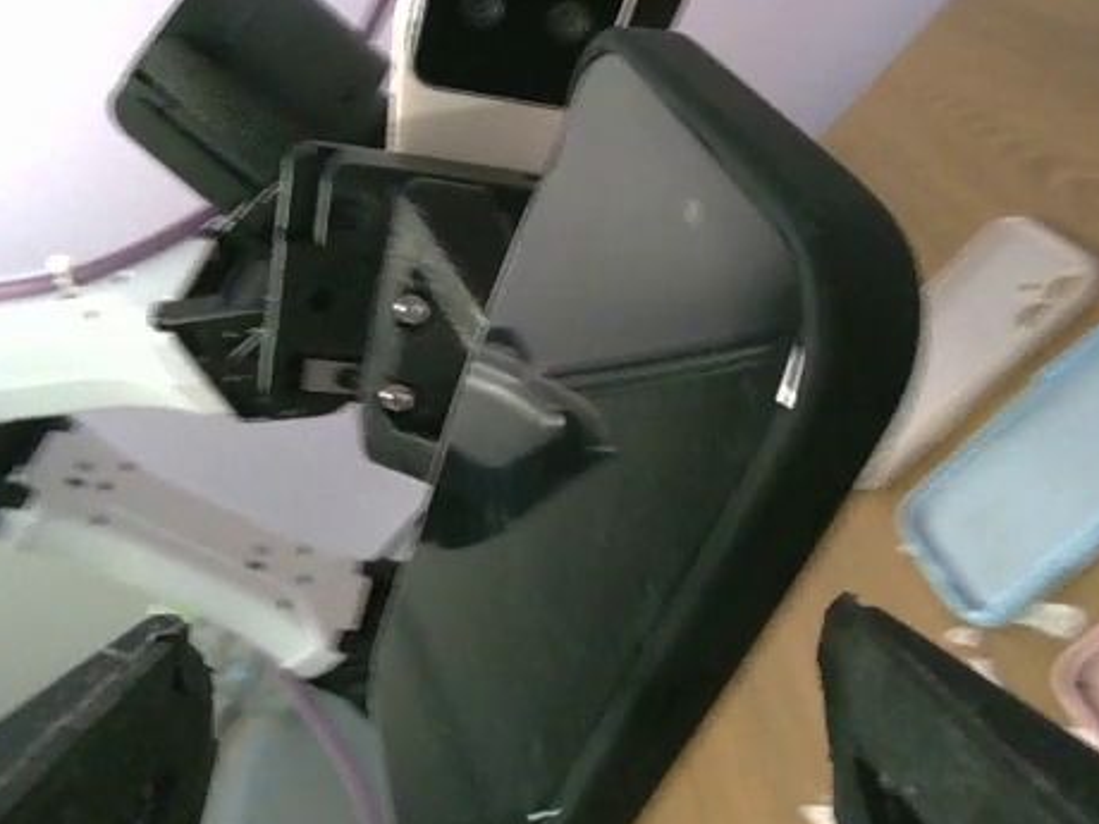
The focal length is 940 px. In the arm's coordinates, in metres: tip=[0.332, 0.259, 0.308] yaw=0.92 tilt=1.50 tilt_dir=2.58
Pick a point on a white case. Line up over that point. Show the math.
White case: at (1021, 283)
Going straight down, the gripper lands at: (610, 711)
Gap right in the picture ~ 0.048 m
Gap up in the picture ~ 0.336 m
Picture right, in the arm's axes = (cos(yaw), sin(yaw)) = (cos(0.92), sin(0.92)) = (0.606, 0.796)
Picture up, in the arm's axes = (-sin(yaw), cos(yaw)) = (-0.796, 0.606)
Move = gap right * picture right + gap up * picture up = 0.048 * (0.606, 0.796) + 0.336 * (-0.796, 0.606) = (-0.238, 0.242) m
New position = tip + move = (0.332, 0.259) + (-0.238, 0.242) = (0.094, 0.501) m
Length of the move = sqrt((-0.238)**2 + 0.242**2) = 0.339 m
Lined up before the move (within 0.02 m)? 0.339 >= 0.02, so no
